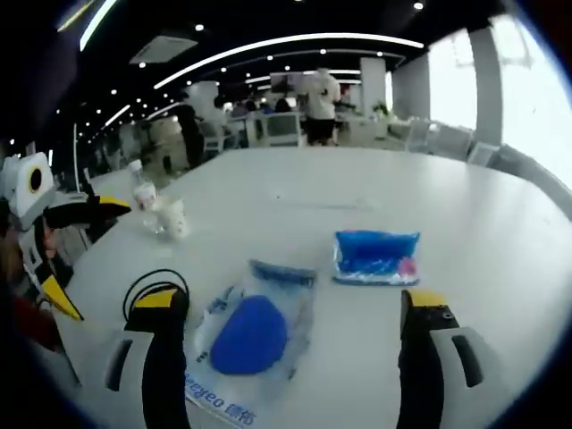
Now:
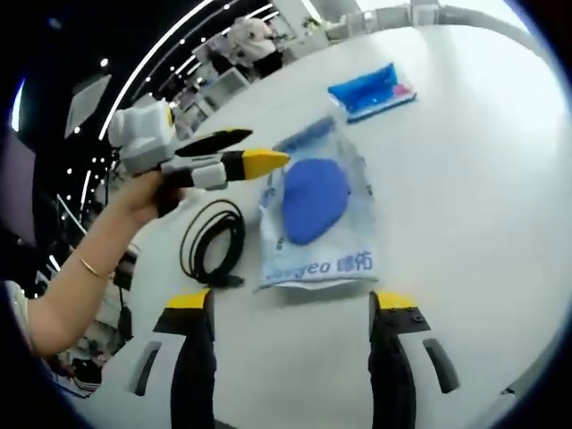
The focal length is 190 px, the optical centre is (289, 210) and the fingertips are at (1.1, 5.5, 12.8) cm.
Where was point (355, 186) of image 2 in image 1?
[286, 358]
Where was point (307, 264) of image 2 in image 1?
[208, 391]
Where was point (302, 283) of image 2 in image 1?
[197, 401]
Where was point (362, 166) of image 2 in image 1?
[302, 349]
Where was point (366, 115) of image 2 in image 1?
[356, 282]
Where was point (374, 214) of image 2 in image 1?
[280, 393]
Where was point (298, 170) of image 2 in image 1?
[252, 305]
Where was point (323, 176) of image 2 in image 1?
[267, 330]
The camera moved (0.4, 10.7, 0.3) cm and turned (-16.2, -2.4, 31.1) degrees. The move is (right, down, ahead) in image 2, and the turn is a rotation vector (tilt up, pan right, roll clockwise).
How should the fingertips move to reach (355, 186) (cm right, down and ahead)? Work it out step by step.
Same point in image 1: (286, 358)
Lens distortion: too large to triangulate
Depth by eye: about 17.4 cm
Right of the camera: about 6.3 cm
Down from the camera: about -2.4 cm
Offset = (right, down, depth) - fingertips = (6.3, -2.4, 17.4) - (1.1, 5.5, 12.8) = (5.2, -7.9, 4.6) cm
Is that point where the fingertips would close? no
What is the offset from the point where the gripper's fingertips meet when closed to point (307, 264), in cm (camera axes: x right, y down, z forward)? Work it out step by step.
Same point in image 1: (208, 391)
Lens distortion: too large to triangulate
Depth by eye: about 15.1 cm
Right of the camera = (x - centre x) * depth / focal length = (307 - 289) * 15.1 / 190 = 1.4 cm
Down from the camera = (y - centre y) * depth / focal length = (264 - 210) * 15.1 / 190 = 4.3 cm
Offset = (right, down, depth) - fingertips = (1.4, 4.3, 15.1) - (1.1, 5.5, 12.8) = (0.3, -1.2, 2.3) cm
Is that point where the fingertips would close? no
